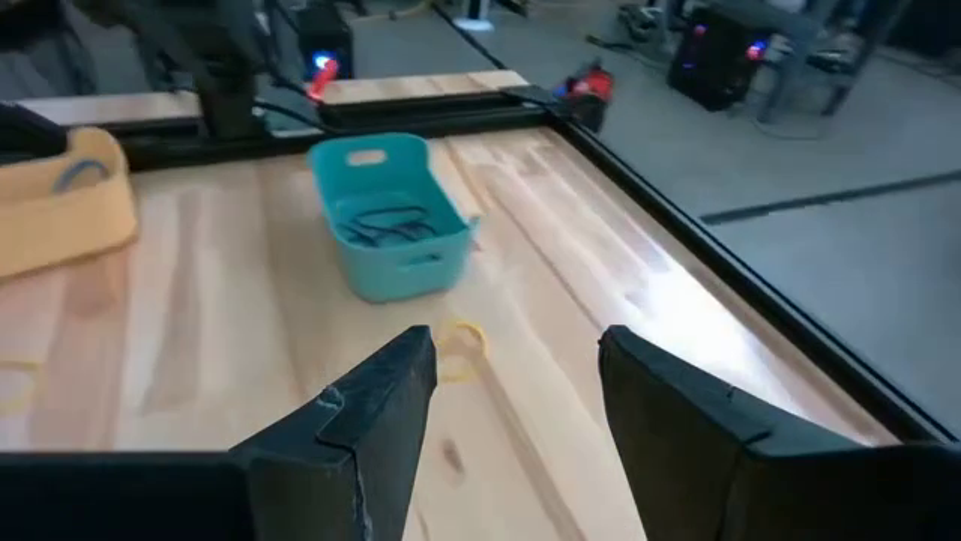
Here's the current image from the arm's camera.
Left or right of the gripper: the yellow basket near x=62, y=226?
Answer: left
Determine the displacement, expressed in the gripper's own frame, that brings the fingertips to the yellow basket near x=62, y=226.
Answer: 30.4 cm left / 3.6 cm down / 23.4 cm forward
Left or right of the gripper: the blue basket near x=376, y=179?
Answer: left
